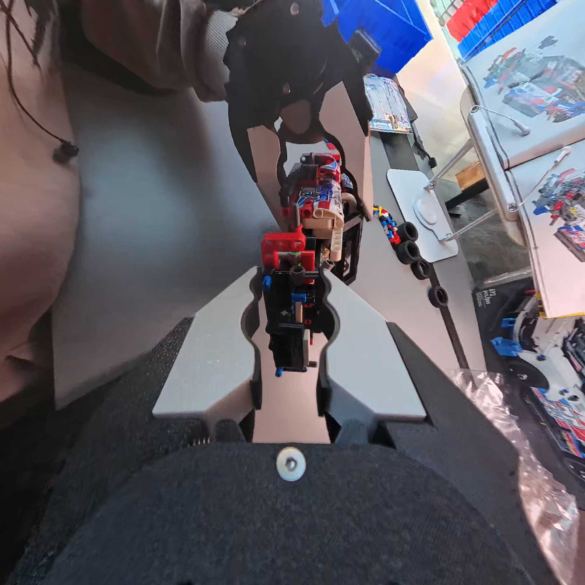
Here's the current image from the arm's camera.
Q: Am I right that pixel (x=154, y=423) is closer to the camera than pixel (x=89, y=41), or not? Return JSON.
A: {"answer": true}
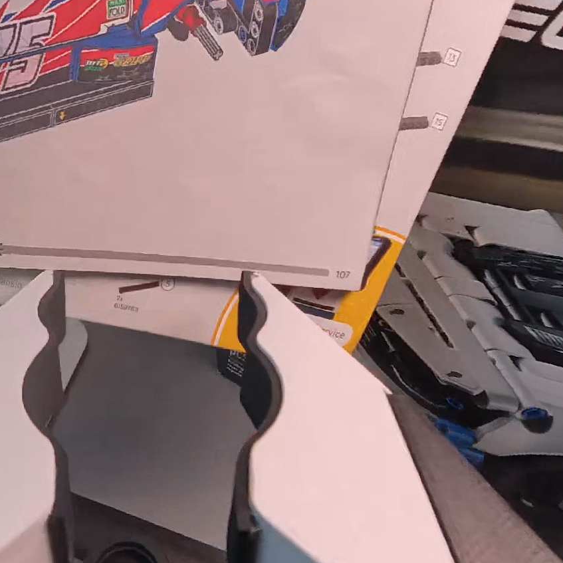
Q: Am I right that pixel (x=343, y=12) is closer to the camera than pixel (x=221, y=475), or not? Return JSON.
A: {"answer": true}
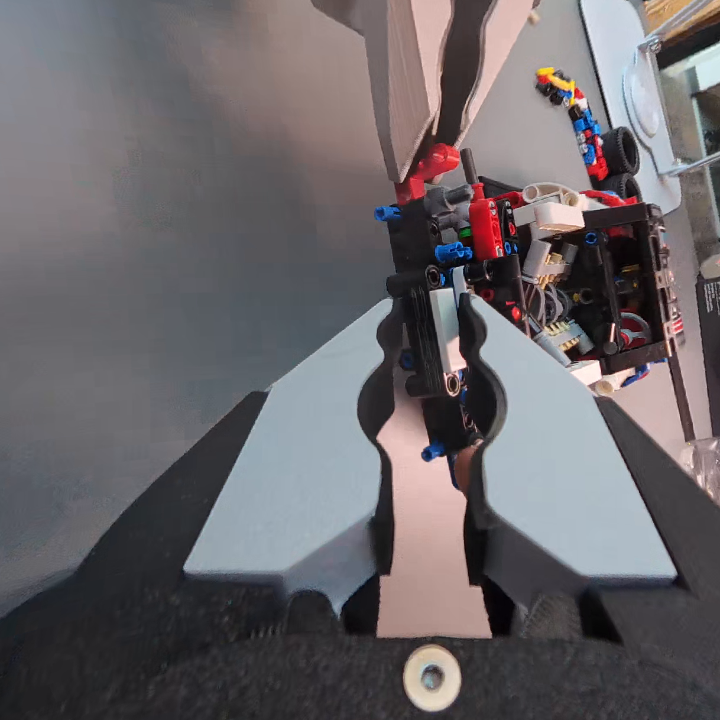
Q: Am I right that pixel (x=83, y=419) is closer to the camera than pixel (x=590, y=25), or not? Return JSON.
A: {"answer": true}
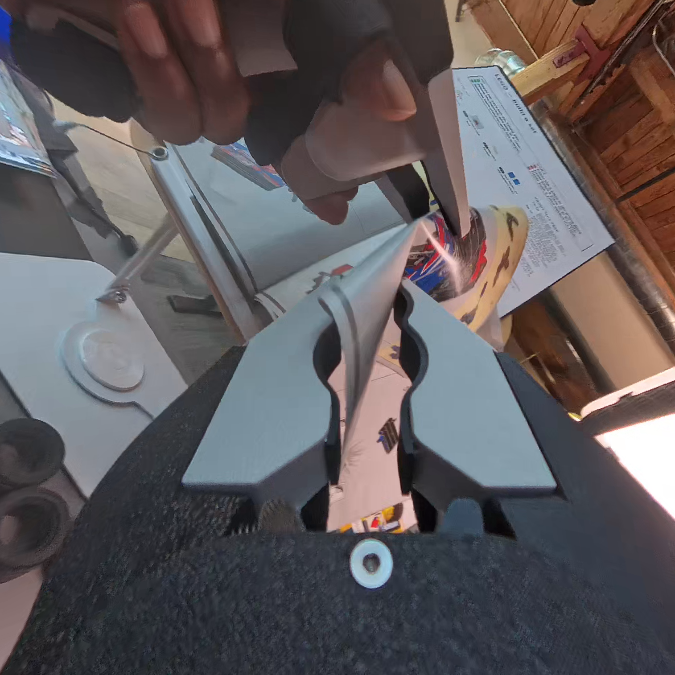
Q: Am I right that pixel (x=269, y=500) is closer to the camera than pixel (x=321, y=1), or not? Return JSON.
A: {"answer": true}
